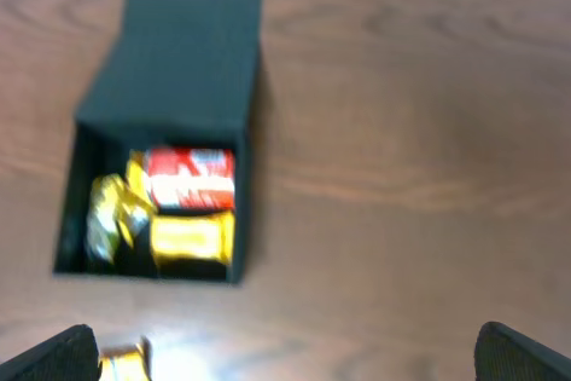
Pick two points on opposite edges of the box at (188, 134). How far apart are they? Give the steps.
Physical size: about 20.4 cm
Edges: (76, 129), (249, 138)
Size in the image = sqrt((249 - 76)^2 + (138 - 129)^2) = 173 px
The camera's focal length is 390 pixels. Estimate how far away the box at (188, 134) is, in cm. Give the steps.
Depth = focal length * physical size / size in the image = 390 * 20.4 / 173 = 46.0 cm
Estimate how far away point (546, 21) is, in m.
0.553
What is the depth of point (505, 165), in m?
0.514
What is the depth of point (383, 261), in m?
0.493
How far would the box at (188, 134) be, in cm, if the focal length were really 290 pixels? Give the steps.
Depth = focal length * physical size / size in the image = 290 * 20.4 / 173 = 34.2 cm
